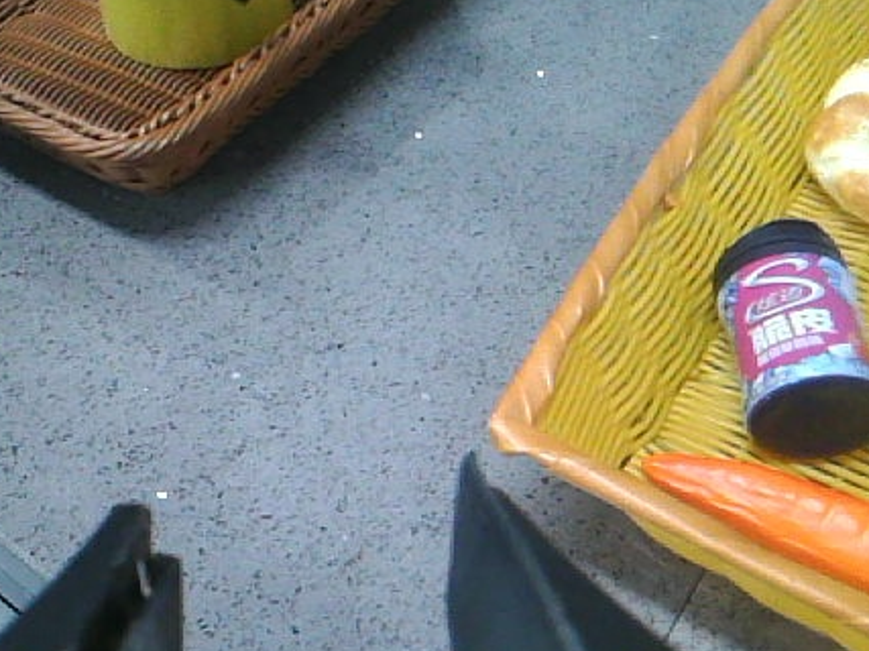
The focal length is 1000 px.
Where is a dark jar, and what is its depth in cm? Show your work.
Position in the image: (817, 395)
Edge pixels: (755, 230), (836, 451)
Size in pixels = √((836 - 755)² + (451 - 230)²) = 235 px
True size ≈ 8.6 cm
Distance = focal length × true size / size in pixels = 1000 × 8.6 / 235 = 36.6 cm
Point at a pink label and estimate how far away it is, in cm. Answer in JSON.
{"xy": [790, 300], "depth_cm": 36.2}
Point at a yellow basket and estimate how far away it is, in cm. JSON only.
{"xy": [627, 375], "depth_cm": 36.8}
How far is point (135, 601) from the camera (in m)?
0.09
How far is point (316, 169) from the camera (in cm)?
51.1
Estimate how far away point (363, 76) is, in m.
0.56
